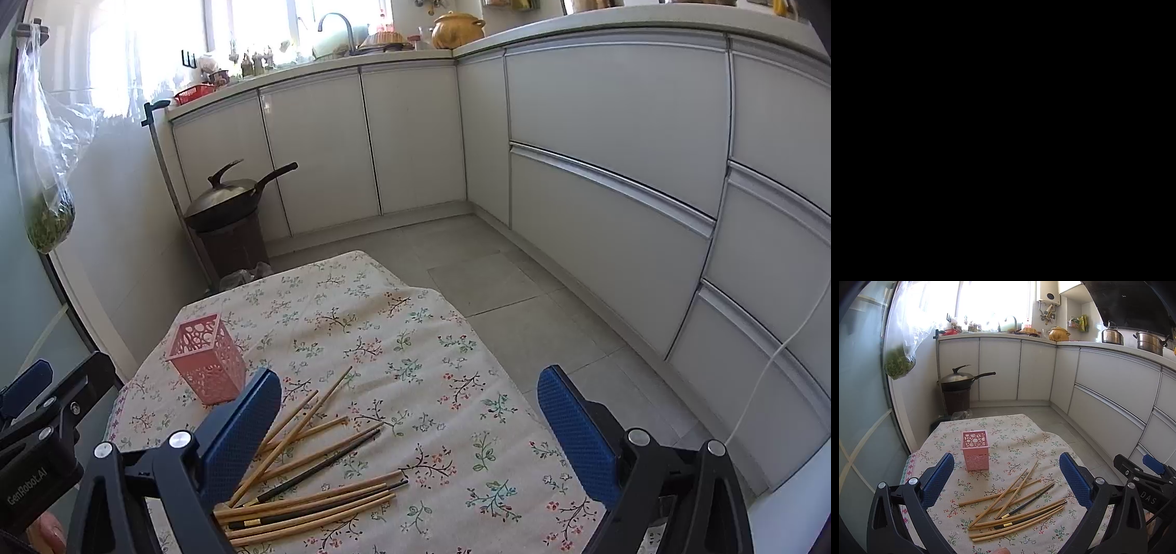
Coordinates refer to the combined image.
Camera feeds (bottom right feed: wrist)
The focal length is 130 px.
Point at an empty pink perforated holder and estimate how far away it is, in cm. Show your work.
Pixel: (976, 450)
Opposite edges: (962, 451), (988, 449)
Apparent size = √((988 − 962)² + (451 − 449)²) = 26 px
Real size ≈ 6.9 cm
Distance = focal length × real size ÷ apparent size = 130 × 6.9 ÷ 26 = 34.5 cm
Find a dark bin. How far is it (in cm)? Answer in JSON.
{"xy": [961, 392], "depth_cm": 99.5}
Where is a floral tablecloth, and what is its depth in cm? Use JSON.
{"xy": [1020, 440], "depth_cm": 50.3}
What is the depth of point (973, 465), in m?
0.36
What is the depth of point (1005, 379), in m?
1.29
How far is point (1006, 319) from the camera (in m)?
1.22
